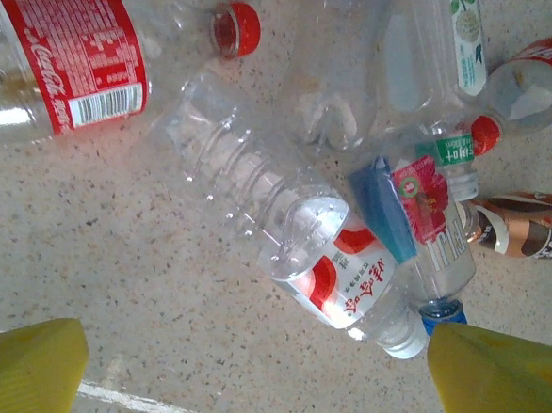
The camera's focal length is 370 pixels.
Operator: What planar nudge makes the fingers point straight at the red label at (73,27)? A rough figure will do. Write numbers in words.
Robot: left by seven centimetres; up by seven centimetres
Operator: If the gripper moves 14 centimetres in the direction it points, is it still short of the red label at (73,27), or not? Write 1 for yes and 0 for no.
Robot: 0
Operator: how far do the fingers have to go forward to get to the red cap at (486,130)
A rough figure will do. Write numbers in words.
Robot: twenty-one centimetres
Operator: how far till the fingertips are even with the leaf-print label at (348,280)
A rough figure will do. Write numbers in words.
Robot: nine centimetres
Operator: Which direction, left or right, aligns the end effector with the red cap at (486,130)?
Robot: right
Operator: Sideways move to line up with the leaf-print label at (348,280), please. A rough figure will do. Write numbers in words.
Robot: right by five centimetres
